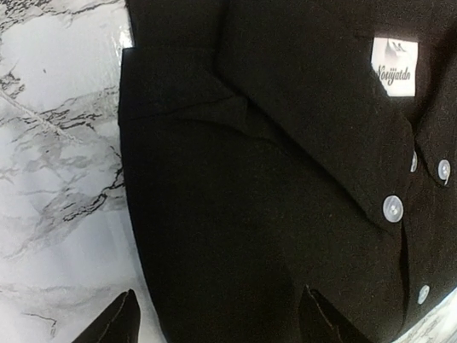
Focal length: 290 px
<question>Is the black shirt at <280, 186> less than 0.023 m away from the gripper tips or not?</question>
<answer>No.</answer>
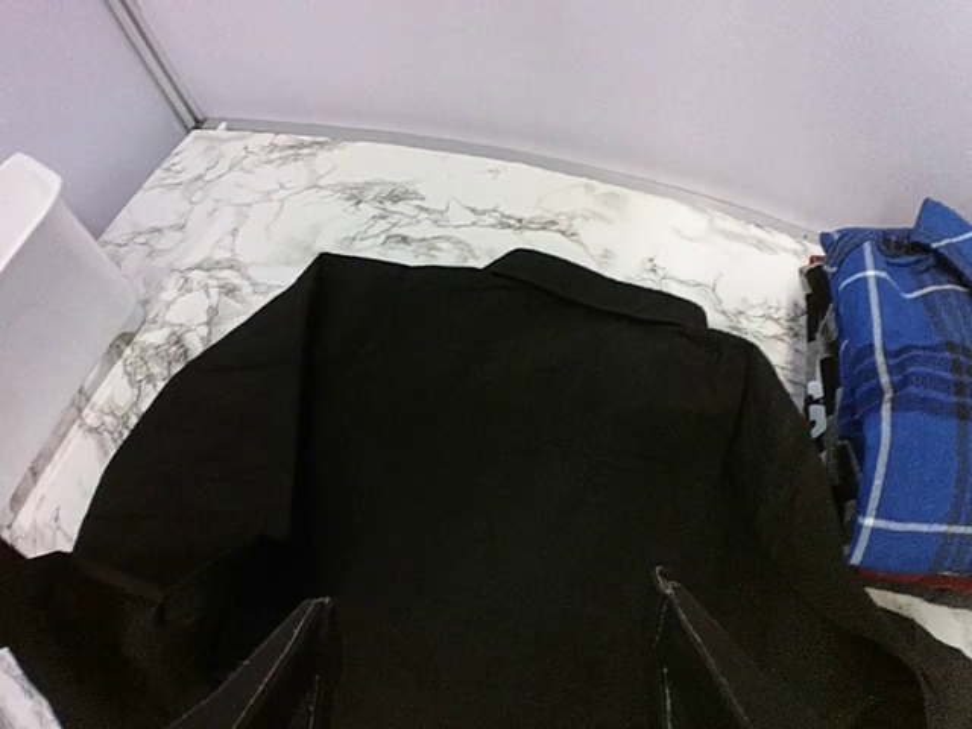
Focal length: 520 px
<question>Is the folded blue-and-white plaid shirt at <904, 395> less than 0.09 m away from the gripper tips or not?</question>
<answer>No.</answer>
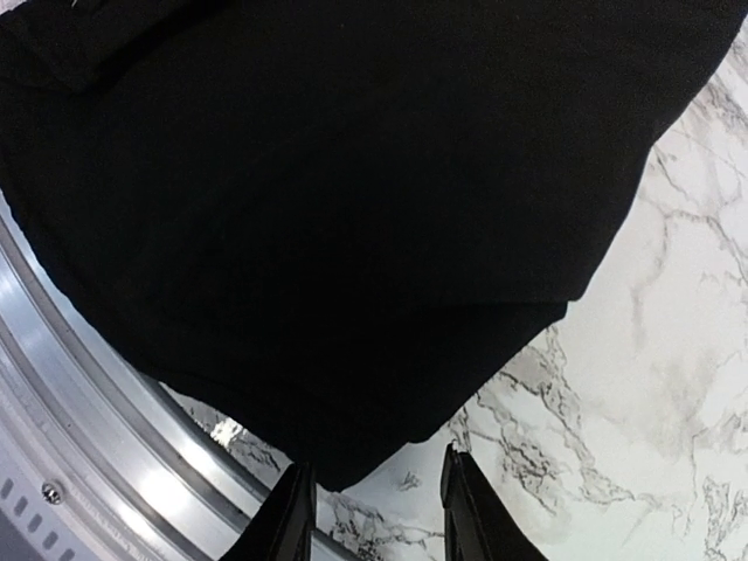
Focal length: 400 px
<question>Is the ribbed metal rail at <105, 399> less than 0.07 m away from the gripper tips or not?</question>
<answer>No.</answer>
